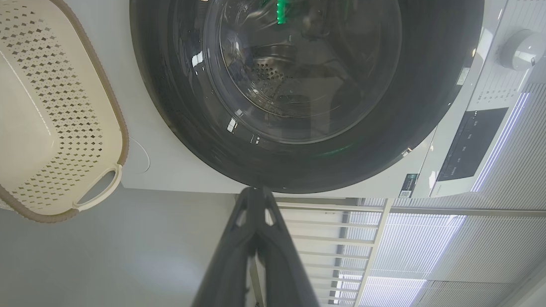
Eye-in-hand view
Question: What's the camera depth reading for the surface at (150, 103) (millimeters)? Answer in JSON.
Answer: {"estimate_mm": 443}

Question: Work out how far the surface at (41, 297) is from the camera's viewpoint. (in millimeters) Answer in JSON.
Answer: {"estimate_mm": 395}

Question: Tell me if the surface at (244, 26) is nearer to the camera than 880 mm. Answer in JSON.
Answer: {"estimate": true}

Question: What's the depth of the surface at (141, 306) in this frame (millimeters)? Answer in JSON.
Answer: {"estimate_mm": 691}

